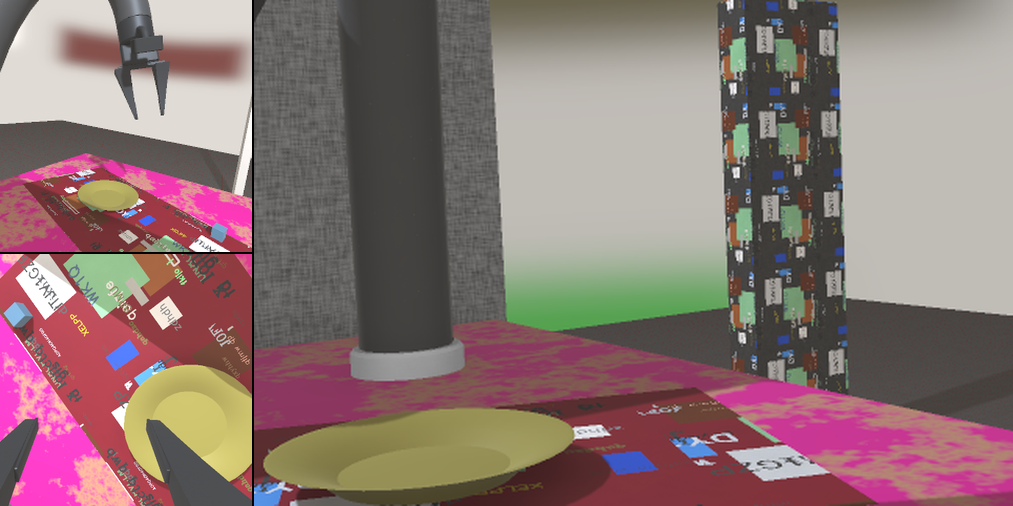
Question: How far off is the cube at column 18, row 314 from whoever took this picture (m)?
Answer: ~0.332 meters

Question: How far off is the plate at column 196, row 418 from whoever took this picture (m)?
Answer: ~0.342 meters

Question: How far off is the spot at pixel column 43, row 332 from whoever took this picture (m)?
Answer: ~0.355 meters

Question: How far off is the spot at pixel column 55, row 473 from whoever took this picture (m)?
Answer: ~0.392 meters

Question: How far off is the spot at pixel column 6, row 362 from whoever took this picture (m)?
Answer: ~0.371 meters

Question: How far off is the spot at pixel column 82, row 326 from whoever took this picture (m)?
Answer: ~0.346 meters

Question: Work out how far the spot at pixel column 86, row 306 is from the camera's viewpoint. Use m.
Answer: ~0.340 meters

